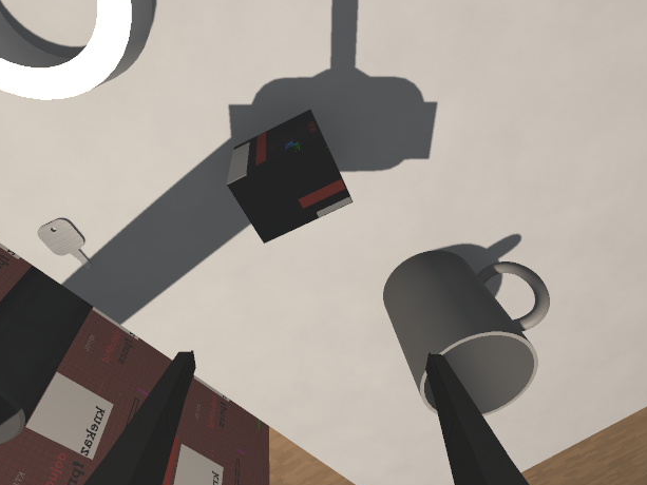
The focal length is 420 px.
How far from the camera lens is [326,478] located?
66.17 inches

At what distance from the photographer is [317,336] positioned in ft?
1.369

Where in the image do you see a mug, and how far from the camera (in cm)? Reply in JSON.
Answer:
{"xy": [459, 312], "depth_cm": 30.9}

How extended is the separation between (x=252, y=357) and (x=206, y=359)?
45mm

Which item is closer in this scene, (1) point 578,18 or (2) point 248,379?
(1) point 578,18

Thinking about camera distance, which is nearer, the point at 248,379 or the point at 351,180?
the point at 351,180

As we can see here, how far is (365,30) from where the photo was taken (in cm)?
28.8

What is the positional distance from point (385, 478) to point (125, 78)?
53.6cm

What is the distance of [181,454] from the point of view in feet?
2.387

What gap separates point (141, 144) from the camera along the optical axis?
0.307m

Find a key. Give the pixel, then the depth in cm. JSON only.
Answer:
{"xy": [63, 239], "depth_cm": 33.3}

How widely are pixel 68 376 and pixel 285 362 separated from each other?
0.419 metres

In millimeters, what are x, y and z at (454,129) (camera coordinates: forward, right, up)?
(330, 102, 89)

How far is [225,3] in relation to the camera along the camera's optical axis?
0.888 ft

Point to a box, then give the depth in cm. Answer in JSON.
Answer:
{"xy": [286, 177], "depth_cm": 25.2}

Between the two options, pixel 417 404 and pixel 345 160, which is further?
pixel 417 404

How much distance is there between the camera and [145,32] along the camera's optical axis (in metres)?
0.262

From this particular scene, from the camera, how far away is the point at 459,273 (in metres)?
0.352

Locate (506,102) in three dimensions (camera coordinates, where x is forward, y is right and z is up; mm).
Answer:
(325, 140, 107)

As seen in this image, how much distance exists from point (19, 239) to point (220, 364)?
20.3cm
